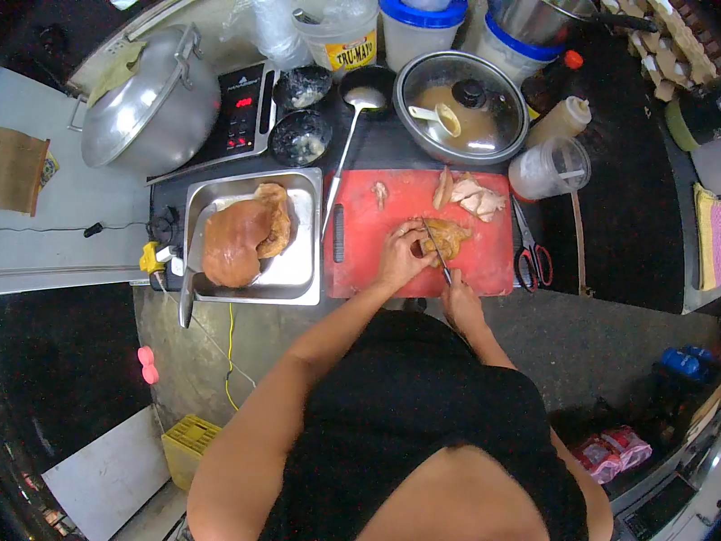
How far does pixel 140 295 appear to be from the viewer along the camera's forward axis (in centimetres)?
145.9

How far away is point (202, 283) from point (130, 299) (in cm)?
157.3

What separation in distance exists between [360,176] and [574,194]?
453 millimetres

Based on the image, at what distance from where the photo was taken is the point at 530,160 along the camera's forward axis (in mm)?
411

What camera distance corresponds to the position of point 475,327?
0.428 m

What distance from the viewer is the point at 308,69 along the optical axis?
1.696ft

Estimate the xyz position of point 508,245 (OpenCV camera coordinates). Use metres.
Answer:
(0.313, -0.054, 0.527)

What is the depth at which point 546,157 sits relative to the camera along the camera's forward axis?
36.5cm

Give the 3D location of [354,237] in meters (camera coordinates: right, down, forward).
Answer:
(-0.011, -0.066, 0.549)

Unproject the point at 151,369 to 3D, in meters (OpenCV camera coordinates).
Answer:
(-1.486, 0.679, 1.450)

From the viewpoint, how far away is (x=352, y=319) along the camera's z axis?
408 millimetres

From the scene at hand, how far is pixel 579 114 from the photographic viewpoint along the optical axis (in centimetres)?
29.9

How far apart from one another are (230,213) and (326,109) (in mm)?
283

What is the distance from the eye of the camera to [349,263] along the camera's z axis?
1.810 feet

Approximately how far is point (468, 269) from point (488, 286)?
5.7 centimetres

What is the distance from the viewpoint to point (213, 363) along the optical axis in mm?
1408

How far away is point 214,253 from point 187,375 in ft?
4.777

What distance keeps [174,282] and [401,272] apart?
552mm
